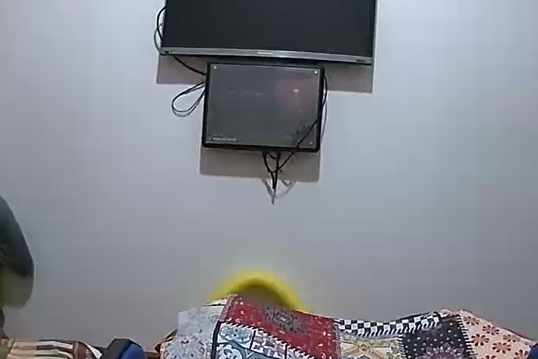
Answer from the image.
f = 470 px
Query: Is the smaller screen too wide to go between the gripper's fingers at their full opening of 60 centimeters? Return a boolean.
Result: false
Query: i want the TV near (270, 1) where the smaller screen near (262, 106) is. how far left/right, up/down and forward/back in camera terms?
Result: left by 2.0 centimeters, then down by 36.4 centimeters, then forward by 4.7 centimeters
